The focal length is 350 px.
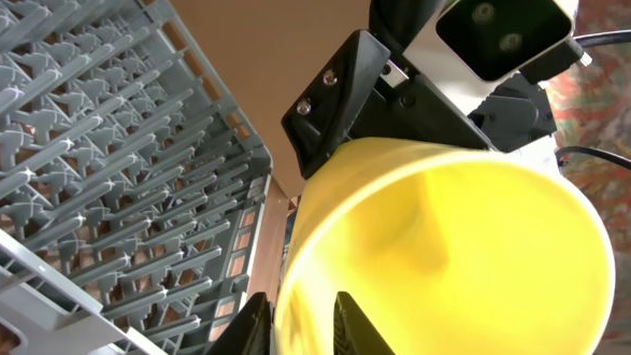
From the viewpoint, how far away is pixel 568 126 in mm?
2533

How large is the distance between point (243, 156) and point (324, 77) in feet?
1.726

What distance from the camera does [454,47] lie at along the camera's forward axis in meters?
0.175

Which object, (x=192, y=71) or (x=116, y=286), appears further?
(x=192, y=71)

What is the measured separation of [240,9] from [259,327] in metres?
0.650

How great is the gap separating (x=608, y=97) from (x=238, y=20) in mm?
2807

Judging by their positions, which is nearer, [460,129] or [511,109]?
[460,129]

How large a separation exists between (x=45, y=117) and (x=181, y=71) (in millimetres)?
280

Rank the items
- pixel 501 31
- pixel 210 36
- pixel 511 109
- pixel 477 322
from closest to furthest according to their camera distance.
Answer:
1. pixel 477 322
2. pixel 501 31
3. pixel 511 109
4. pixel 210 36

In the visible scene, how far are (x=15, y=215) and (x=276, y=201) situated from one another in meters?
0.609

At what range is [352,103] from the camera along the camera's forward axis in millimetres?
140

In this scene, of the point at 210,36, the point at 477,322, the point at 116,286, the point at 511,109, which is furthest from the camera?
the point at 210,36

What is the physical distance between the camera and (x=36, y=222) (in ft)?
1.083

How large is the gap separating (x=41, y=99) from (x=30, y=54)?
51 mm

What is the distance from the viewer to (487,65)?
17.3 cm

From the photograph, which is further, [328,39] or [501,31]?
[328,39]

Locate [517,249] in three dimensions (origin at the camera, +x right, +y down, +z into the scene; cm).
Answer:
(6.8, 2.4, 11.9)

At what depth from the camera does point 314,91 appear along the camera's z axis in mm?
183

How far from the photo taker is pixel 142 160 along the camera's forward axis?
0.473 metres

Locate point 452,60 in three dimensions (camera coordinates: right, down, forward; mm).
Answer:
(69, -59, 180)

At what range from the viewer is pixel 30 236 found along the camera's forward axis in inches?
11.97

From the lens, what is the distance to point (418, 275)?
145 mm

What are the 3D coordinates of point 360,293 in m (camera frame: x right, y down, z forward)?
(0.019, 0.048, 0.145)
